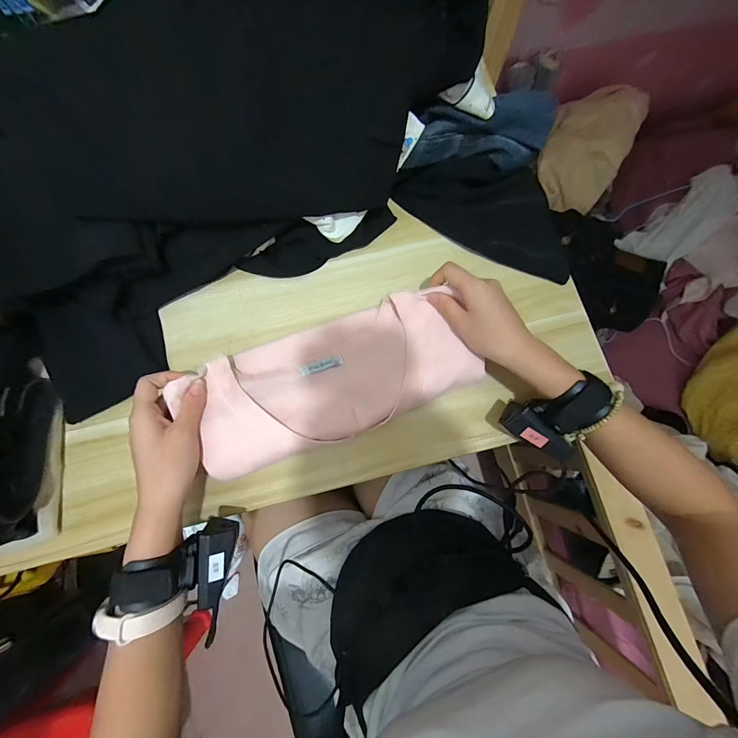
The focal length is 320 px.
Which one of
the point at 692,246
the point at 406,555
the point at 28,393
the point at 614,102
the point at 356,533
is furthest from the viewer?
the point at 692,246

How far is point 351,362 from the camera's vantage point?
35.5 cm

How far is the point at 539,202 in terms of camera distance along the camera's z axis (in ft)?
1.414

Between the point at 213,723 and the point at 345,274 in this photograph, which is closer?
the point at 345,274

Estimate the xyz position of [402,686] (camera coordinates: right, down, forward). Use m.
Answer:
(0.035, 0.328, 0.331)

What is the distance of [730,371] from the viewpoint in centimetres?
72.0

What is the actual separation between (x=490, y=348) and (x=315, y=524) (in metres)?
0.368

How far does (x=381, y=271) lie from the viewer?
0.398 m

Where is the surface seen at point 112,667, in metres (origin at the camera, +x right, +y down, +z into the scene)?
(-0.187, 0.218, 0.234)

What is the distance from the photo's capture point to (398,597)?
39.7cm

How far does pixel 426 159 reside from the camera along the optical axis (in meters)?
0.369

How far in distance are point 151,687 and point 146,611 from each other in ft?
0.182

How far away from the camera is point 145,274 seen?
0.356 metres

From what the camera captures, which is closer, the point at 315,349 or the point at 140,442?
the point at 140,442

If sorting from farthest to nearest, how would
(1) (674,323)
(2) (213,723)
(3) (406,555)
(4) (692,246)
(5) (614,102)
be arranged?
(2) (213,723) > (1) (674,323) > (4) (692,246) > (5) (614,102) > (3) (406,555)

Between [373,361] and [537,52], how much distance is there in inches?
29.23

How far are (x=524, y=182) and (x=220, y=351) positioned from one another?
44.9 centimetres

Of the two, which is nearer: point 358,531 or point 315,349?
point 315,349

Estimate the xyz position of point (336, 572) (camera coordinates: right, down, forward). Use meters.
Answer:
(-0.046, 0.287, 0.451)

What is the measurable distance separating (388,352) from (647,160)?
0.845 m

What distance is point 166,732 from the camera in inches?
9.70

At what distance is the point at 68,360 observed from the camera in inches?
13.59

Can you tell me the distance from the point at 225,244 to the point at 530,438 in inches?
15.29
